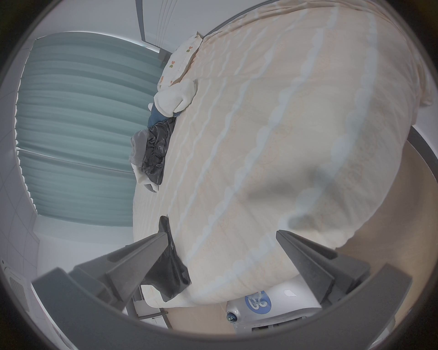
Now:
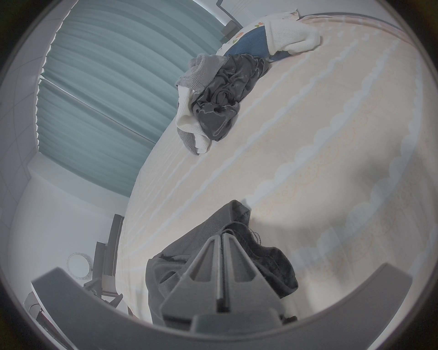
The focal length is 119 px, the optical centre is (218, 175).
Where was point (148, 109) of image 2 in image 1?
[122, 147]
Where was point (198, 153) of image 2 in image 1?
[155, 191]
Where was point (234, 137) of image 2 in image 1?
[164, 183]
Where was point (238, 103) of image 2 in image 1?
[164, 158]
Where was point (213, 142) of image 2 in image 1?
[159, 185]
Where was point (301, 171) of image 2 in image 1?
[174, 202]
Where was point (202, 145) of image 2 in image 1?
[155, 188]
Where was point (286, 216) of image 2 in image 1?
[173, 218]
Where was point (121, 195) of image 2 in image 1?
[124, 227]
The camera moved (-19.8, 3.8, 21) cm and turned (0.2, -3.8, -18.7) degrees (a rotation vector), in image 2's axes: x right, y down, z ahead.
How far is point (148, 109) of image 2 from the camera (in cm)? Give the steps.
In image 1: (122, 147)
Lens distortion: too large to triangulate
Depth by eye ≈ 122.2 cm
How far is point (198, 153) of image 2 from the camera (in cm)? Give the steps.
In image 1: (155, 191)
Lens distortion: too large to triangulate
Depth by eye ≈ 27.6 cm
